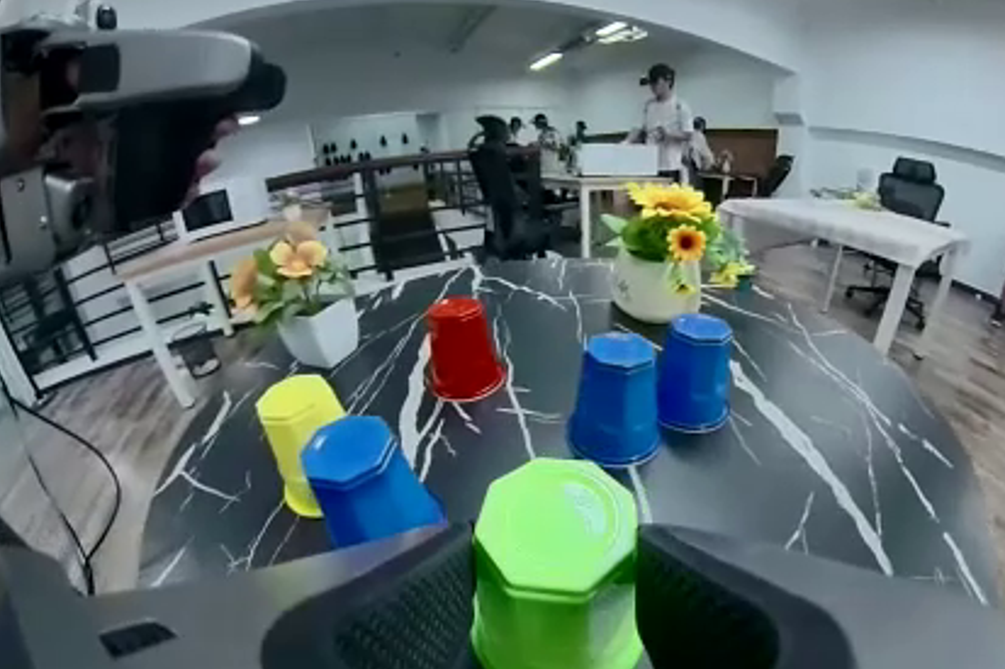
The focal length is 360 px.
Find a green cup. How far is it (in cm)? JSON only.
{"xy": [553, 631], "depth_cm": 9.9}
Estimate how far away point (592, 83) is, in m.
6.21
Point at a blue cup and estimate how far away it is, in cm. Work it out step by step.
Position in the image: (612, 426)
Edges: (577, 398), (655, 398)
Span in the image = 655 - 577 = 78 px
Real span ~ 5.3 cm
Depth = focal length * real span / span in the image = 360 * 5.3 / 78 = 24.5 cm
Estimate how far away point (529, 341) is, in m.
0.42
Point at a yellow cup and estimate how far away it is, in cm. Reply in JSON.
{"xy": [298, 405], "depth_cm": 19.6}
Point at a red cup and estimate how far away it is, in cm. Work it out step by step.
Position in the image: (465, 370)
Edges: (431, 351), (492, 346)
Span in the image = sqrt((492 - 431)**2 + (351 - 346)**2) = 61 px
Real span ~ 5.4 cm
Depth = focal length * real span / span in the image = 360 * 5.4 / 61 = 31.9 cm
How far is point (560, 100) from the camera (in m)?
5.79
